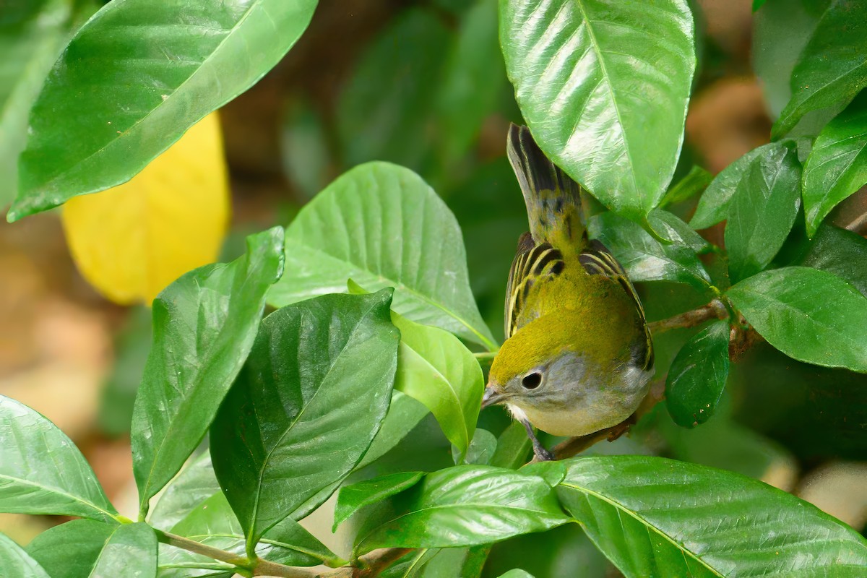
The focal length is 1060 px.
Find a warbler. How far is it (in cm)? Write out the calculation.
Location: (565, 314)
Edges: (526, 127), (581, 434)
Apparent size = sqrt((581 - 526)**2 + (434 - 127)**2) = 312 px
True size ~ 9.6 cm
Depth = focal length * true size / apparent size = 1060 * 9.6 / 312 = 32.6 cm
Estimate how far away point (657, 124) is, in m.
0.23
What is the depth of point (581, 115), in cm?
23.2
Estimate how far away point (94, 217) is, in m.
0.43
